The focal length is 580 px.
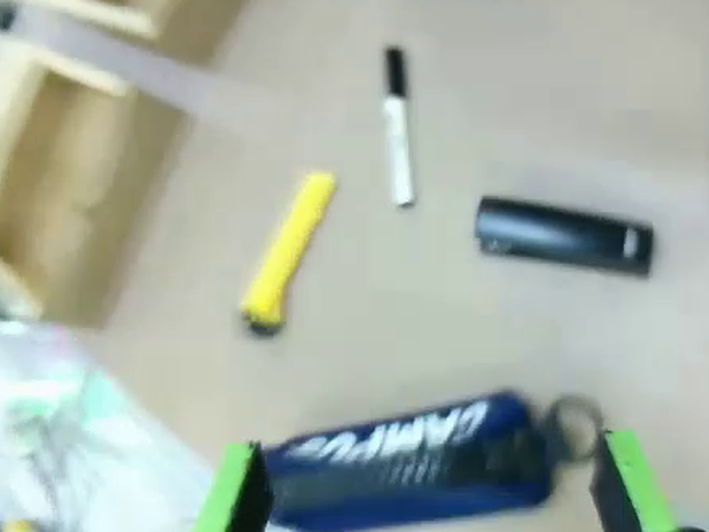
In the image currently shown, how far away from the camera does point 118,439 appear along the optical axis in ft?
2.433

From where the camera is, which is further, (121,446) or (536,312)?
(121,446)

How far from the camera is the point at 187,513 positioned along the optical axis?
2.208 feet

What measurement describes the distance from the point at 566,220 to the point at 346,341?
192 mm

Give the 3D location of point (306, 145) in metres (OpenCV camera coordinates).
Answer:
(-0.042, -0.104, 0.495)

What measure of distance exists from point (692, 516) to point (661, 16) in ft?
1.206

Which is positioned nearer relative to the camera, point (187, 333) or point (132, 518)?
point (187, 333)

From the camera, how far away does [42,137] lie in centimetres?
60.9

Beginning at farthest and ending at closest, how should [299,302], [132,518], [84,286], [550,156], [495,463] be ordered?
[132,518]
[84,286]
[299,302]
[550,156]
[495,463]

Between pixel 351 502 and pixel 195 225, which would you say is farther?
pixel 195 225

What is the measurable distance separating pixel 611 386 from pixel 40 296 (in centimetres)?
50.0

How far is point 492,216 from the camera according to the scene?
1.192 feet

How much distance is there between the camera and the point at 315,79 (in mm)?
504

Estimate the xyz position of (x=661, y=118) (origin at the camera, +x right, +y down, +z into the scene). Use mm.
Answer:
(218, -109, 370)

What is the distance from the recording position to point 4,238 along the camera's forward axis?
616mm

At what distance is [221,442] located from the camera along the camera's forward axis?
487 mm

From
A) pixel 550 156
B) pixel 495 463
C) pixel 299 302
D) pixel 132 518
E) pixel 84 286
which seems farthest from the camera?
pixel 132 518

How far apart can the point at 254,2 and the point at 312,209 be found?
249 mm

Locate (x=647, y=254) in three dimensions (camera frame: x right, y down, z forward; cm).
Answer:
(18.3, -0.9, 33.4)

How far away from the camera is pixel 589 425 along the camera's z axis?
35.7cm

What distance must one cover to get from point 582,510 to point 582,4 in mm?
382

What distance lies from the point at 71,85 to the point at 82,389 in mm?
433

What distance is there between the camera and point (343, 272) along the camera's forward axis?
459 mm
